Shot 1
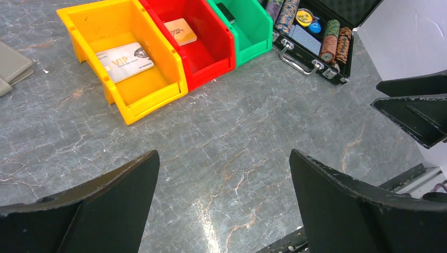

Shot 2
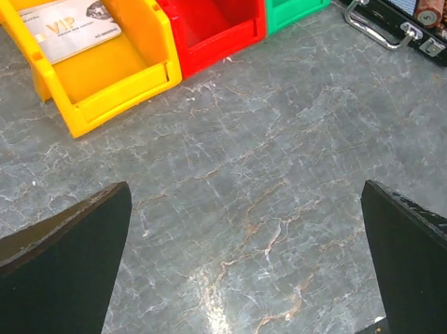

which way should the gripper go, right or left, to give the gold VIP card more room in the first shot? right
